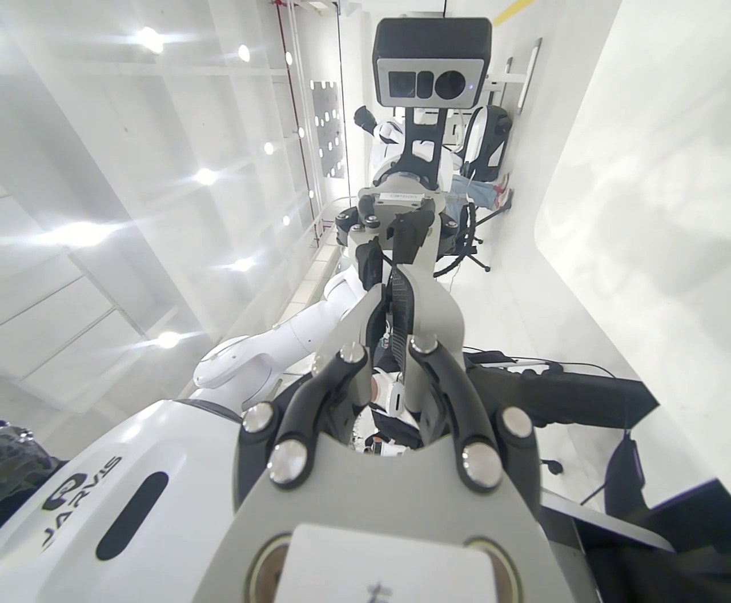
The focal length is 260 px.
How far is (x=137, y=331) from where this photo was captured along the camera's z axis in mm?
3293

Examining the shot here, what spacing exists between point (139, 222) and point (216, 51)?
9.556 feet

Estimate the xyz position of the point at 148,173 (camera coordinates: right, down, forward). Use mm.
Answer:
(-3010, -1372, 3216)

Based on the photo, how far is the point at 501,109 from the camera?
2.328 m

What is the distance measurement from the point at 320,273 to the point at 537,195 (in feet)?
16.118

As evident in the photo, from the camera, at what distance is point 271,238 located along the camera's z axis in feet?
16.643

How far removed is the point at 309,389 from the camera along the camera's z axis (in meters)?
0.074

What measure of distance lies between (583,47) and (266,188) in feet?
16.052

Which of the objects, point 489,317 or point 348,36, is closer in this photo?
point 489,317

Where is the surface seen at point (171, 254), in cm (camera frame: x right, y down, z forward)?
(-297.0, -37.9, 349.5)

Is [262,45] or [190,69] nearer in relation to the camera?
[190,69]

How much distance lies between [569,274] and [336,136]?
21.510 feet

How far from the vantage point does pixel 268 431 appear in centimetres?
6.6

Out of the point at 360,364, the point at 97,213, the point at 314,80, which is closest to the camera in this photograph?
the point at 360,364

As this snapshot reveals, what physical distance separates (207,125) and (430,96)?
5076 mm

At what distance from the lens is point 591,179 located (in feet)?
1.022

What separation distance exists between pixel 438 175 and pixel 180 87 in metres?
5.021

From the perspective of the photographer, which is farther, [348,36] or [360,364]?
[348,36]

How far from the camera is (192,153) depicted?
12.034 ft

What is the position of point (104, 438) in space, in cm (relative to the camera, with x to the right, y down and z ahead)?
(-37.3, 20.7, 33.5)

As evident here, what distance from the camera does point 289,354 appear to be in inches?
20.13

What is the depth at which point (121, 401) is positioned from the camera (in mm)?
3177

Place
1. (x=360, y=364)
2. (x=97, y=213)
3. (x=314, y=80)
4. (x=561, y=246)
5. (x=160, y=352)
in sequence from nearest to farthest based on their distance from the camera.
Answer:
(x=360, y=364) < (x=561, y=246) < (x=97, y=213) < (x=160, y=352) < (x=314, y=80)
